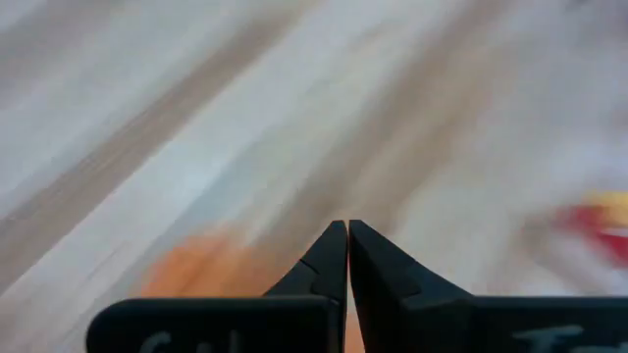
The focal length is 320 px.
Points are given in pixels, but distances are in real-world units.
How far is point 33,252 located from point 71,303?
1.57 inches

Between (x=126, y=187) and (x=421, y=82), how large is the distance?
25.7 cm

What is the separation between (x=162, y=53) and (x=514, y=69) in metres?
0.331

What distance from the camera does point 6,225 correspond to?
0.649 feet

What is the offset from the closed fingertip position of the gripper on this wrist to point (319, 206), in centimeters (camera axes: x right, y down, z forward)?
(-0.8, 0.1, 13.8)

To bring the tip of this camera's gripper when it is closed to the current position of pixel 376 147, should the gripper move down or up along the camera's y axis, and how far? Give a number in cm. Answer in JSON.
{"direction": "up", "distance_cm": 4.6}

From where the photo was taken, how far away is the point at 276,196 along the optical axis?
9.49 inches

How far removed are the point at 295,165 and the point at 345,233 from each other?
6.32 inches

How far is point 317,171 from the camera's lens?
0.828 feet

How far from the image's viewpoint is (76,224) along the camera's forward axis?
8.14 inches

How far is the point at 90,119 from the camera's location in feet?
0.719

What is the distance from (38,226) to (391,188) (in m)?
0.249

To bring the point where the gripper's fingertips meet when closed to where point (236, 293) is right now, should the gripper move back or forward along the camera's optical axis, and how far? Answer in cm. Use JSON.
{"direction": "forward", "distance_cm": 11.3}

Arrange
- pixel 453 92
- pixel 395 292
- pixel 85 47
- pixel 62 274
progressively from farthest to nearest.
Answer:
pixel 453 92
pixel 85 47
pixel 62 274
pixel 395 292

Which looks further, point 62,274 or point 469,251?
point 469,251

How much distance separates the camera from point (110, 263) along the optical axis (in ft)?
0.682

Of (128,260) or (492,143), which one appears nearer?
(128,260)

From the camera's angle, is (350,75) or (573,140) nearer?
(350,75)

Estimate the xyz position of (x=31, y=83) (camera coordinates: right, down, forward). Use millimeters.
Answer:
(-194, -66, 214)

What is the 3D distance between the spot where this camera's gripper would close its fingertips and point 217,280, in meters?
0.146

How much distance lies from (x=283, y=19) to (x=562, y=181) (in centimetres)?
30.9

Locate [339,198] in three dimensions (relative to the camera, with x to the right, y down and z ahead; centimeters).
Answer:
(1.7, 1.5, 25.3)

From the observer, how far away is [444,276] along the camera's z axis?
26.4 cm

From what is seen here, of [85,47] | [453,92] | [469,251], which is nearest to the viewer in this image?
[85,47]

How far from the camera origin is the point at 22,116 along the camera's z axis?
0.210m

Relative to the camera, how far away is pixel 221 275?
0.729 feet

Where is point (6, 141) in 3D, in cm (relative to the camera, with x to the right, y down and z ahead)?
(-20.2, -2.5, 20.5)
